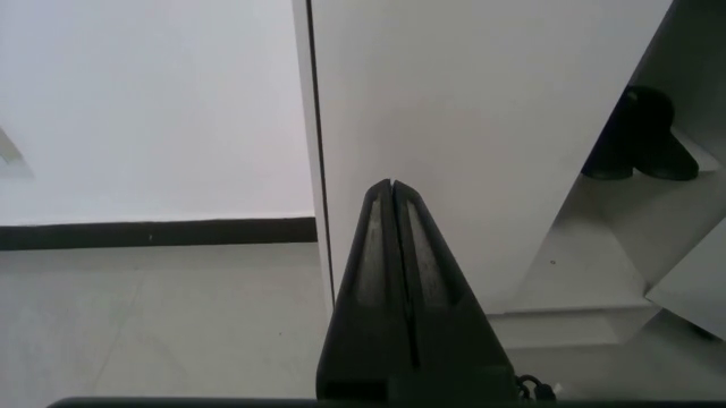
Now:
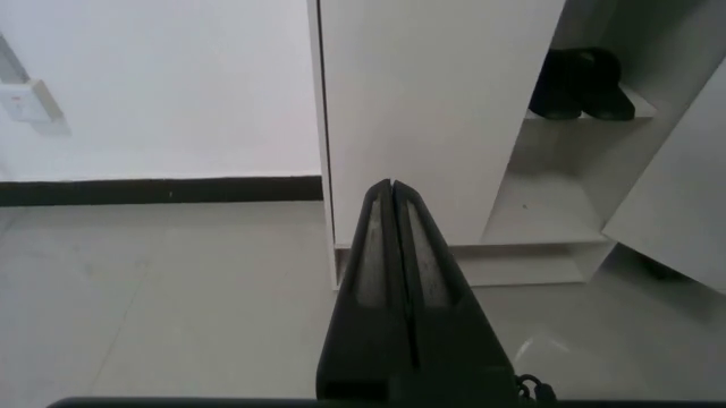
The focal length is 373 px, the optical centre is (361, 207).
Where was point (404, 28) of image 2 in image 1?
[422, 91]
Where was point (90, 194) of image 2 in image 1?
[60, 238]
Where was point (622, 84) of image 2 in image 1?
[674, 129]
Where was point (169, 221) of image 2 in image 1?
[148, 269]
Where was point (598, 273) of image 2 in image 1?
[637, 336]
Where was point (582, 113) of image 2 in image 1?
[634, 171]
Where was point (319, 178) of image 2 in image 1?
[313, 218]
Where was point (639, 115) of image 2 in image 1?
[700, 170]
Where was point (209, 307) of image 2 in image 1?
[189, 380]
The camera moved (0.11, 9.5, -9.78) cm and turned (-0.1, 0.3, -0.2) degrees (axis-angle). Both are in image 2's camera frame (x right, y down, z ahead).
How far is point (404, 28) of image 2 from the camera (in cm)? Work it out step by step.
Match in image 1: (422, 91)
Lens distortion: small
Corrected for the turn = (422, 91) rotated by (0.1, -0.3, 0.2) degrees = (420, 91)
Disparity in y = 91 − 28 = 63 px
Pixels from centre = 91 − 207 = -116 px
Depth = (focal length × move down − pixels from centre × move ahead) / disparity = (373 × 9.5 − (-116) × (-9.78)) / 63 = (3543.5 − 1134.48) / 63 = 2409.02 / 63 = 38.2 cm
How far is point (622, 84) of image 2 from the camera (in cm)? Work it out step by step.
Match in image 1: (674, 129)
Lens distortion: small
Corrected for the turn = (674, 129) rotated by (0.1, -0.3, 0.2) degrees = (671, 130)
Disparity in x = 671 − 622 = 49 px
Pixels from centre = 671 − 361 = 310 px
Depth = (focal length × move right − pixels from centre × move ahead) / disparity = (373 × 0.11 − 310 × (-9.78)) / 49 = (41.03 − (-3031.8)) / 49 = 3072.83 / 49 = 62.7 cm
